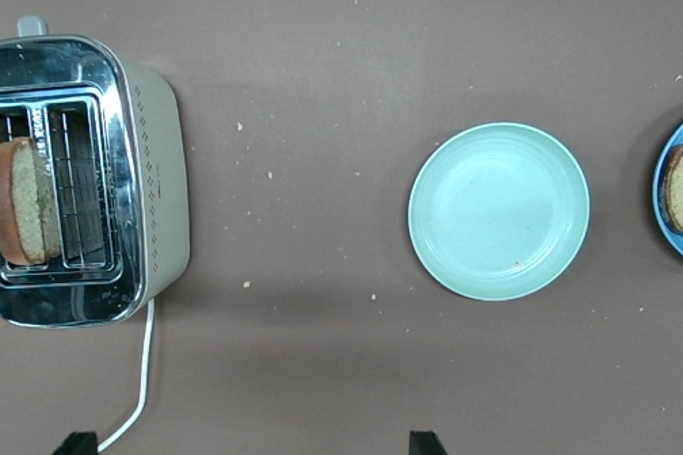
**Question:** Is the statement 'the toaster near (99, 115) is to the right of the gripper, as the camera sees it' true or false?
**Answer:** False.

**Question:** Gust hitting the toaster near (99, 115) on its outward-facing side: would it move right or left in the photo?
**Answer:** Right.

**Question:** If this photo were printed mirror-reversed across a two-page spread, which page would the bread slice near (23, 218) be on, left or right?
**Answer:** Right.

